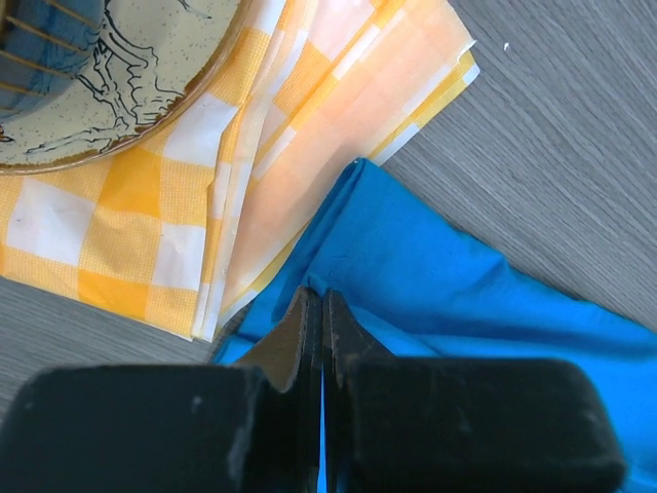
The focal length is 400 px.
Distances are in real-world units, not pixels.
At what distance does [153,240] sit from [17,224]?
0.145 feet

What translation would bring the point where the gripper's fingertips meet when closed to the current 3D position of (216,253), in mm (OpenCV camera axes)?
(-41, -16, 9)

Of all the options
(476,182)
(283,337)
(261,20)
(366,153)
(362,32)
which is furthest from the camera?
(476,182)

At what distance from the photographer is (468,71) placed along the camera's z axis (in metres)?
0.17

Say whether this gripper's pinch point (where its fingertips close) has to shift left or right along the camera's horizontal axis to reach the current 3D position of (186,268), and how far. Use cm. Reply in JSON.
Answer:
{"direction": "left", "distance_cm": 5.1}

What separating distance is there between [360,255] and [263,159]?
6.4cm

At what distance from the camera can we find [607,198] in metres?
0.22

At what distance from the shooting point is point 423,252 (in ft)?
0.65

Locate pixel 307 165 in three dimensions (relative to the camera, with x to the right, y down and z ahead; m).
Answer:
(-0.009, -0.035, 0.172)

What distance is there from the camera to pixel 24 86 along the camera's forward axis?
10.8 cm

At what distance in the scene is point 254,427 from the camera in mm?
35

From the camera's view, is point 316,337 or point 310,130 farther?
point 310,130

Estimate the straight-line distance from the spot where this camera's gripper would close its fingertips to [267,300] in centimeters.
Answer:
5.1

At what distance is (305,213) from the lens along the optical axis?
17.9 centimetres

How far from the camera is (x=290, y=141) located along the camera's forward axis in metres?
0.17

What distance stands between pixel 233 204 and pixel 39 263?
0.07 metres

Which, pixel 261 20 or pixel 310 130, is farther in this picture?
pixel 310 130

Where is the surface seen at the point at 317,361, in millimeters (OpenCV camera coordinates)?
(-2, 23, 84)

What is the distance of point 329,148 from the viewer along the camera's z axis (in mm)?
171

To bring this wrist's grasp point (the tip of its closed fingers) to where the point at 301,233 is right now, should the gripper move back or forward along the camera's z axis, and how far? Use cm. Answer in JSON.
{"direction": "forward", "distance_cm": 3.3}

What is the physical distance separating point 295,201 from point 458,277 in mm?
94

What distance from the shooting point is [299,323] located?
0.345 ft

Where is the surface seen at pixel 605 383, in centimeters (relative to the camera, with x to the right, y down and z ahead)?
(17.9, 8.8, 25.9)

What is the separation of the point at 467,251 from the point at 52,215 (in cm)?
17.8

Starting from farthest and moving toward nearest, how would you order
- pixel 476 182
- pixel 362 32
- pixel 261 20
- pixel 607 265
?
pixel 607 265 > pixel 476 182 > pixel 362 32 > pixel 261 20

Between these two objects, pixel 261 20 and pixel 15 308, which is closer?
pixel 261 20

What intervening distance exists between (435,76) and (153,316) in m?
0.15
